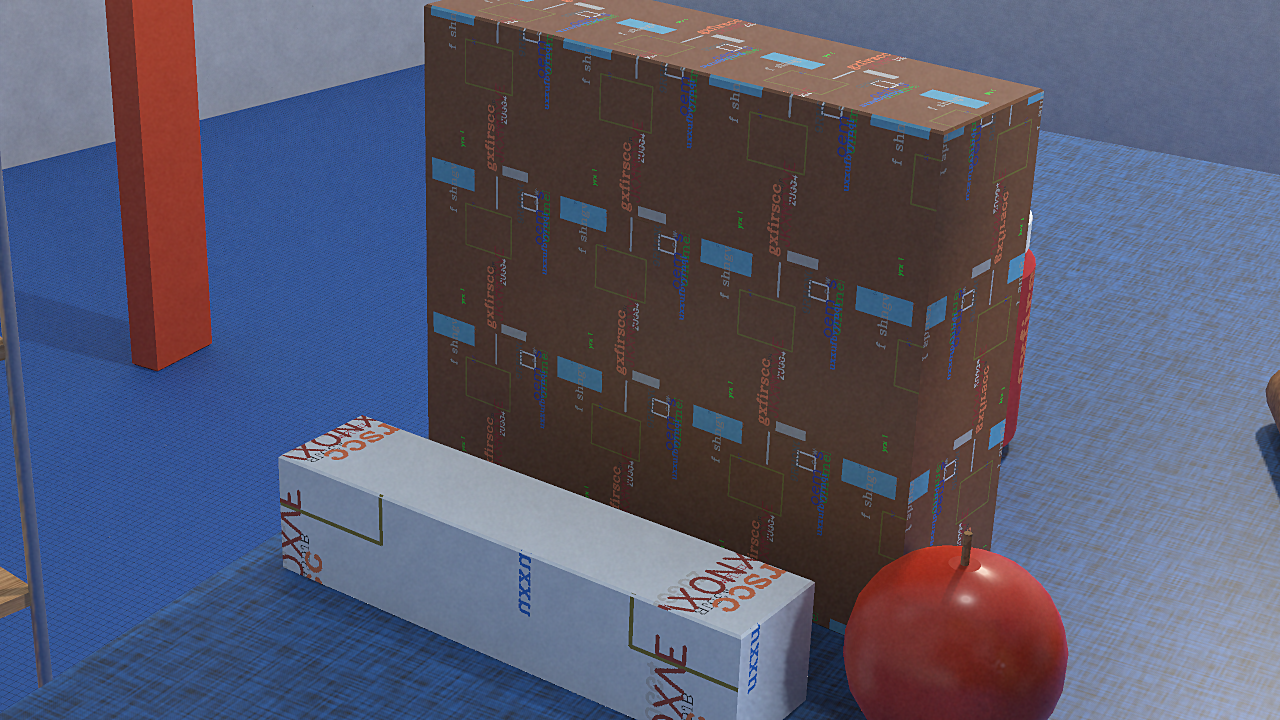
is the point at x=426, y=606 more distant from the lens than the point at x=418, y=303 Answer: No.
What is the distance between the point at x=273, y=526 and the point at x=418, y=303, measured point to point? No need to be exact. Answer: 76 centimetres.
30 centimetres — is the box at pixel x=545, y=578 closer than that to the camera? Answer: No.
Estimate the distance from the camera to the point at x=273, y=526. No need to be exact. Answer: 262 centimetres.
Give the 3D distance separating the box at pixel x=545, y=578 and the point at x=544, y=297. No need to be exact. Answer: 12 centimetres.
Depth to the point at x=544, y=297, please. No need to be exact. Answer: 71 centimetres.
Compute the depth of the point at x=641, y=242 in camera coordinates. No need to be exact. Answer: 67 centimetres.
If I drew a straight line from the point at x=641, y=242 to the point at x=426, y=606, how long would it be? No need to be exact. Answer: 14 centimetres.
